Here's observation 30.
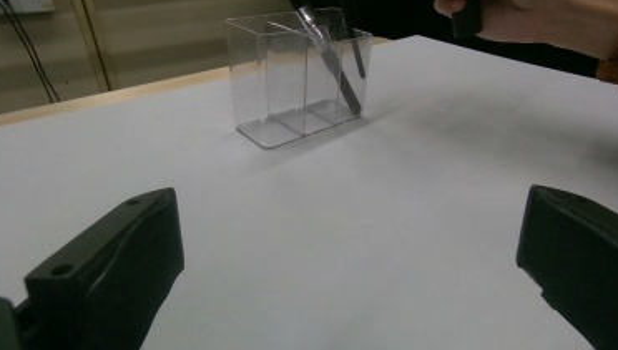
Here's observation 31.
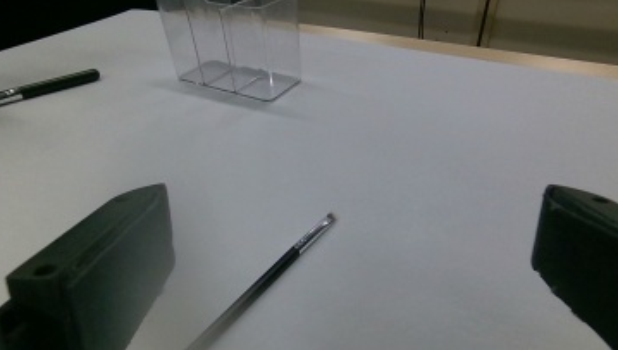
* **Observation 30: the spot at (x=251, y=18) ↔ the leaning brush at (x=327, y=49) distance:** 7.4 cm
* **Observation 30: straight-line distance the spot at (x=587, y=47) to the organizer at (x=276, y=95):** 26.3 cm
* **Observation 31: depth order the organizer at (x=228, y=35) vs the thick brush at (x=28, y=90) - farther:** The thick brush
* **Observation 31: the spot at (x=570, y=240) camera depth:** 7.4 cm
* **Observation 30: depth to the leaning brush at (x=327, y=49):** 31.1 cm
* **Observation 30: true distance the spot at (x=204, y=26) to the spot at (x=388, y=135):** 143.0 cm
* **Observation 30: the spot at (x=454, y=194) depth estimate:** 27.9 cm
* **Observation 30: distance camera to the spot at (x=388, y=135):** 35.6 cm
